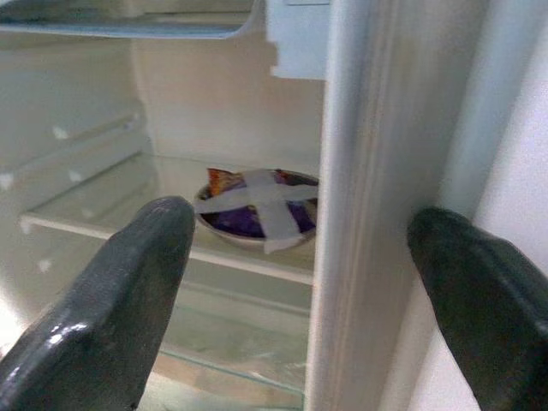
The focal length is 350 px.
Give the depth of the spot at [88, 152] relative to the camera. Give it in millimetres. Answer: 501 millimetres
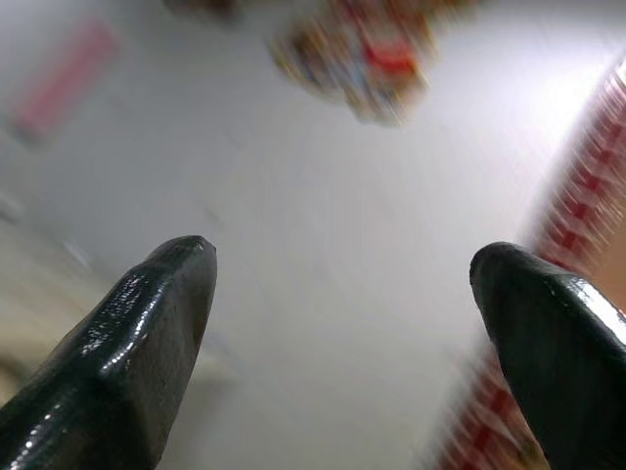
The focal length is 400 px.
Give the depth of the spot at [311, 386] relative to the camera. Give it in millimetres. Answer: 770 millimetres
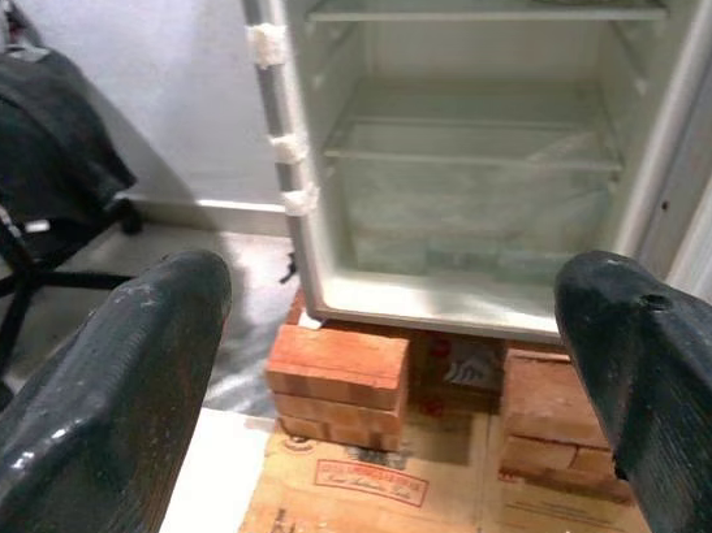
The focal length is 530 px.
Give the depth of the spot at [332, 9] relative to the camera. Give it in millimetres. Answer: 630 millimetres
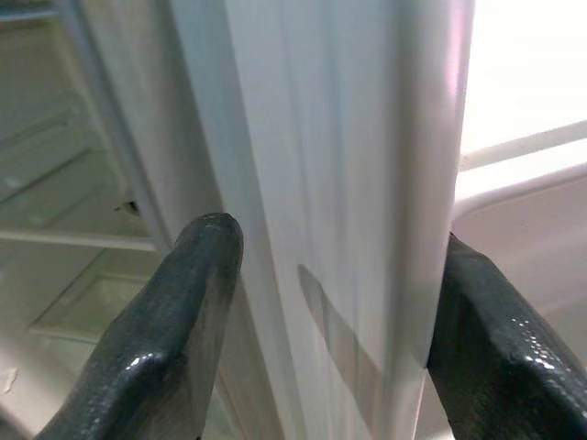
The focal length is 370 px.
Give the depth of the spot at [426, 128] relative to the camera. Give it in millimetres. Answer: 61 millimetres
